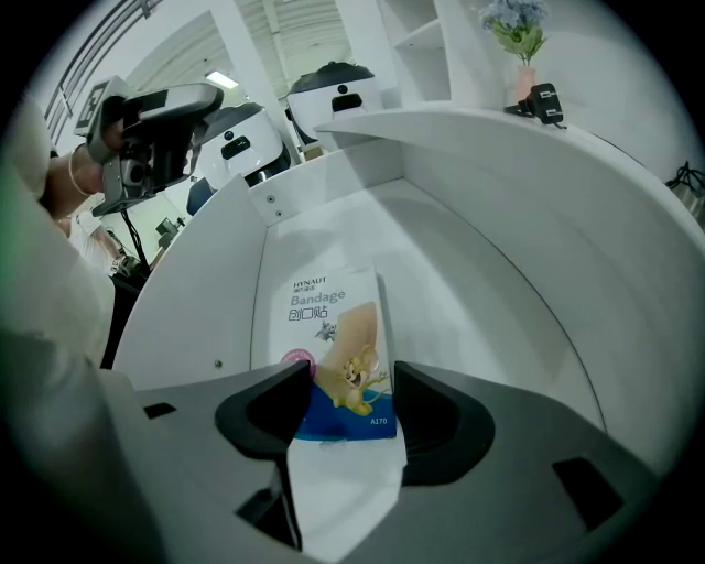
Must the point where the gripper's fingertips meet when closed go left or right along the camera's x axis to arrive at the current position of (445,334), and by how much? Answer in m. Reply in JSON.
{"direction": "right", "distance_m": 0.080}

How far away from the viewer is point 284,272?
0.203 meters

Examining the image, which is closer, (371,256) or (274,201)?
(371,256)

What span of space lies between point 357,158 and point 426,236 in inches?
7.28

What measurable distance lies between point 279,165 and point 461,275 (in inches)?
44.02

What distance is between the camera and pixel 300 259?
0.210 m

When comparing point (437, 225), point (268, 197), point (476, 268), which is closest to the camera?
point (476, 268)

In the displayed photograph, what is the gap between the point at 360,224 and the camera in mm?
224

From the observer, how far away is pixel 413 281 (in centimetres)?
15.2

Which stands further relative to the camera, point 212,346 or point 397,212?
point 397,212

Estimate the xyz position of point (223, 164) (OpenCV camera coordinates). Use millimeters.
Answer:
(-715, -642, 669)

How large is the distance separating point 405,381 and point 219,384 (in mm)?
83

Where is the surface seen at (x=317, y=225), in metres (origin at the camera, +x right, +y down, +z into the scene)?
(-0.054, -0.086, 0.249)

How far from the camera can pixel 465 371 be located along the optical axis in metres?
0.097

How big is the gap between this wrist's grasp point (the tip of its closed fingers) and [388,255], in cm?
11.8

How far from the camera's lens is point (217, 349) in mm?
109

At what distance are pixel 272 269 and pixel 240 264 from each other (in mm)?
43

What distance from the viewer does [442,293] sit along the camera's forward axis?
0.450 feet

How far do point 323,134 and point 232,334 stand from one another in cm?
43.3

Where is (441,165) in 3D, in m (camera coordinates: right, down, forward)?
(0.117, -0.151, 0.177)

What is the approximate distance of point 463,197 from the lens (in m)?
0.168

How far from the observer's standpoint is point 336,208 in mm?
265

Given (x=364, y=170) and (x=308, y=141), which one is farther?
(x=308, y=141)

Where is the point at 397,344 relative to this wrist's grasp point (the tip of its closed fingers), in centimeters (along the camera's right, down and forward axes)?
(4.2, -0.3, 1.6)

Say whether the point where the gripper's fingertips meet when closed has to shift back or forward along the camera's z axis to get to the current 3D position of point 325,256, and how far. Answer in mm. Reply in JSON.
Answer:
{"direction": "forward", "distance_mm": 96}

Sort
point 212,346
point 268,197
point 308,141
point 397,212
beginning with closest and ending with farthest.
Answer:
point 212,346, point 397,212, point 268,197, point 308,141

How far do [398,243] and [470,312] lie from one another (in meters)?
0.105
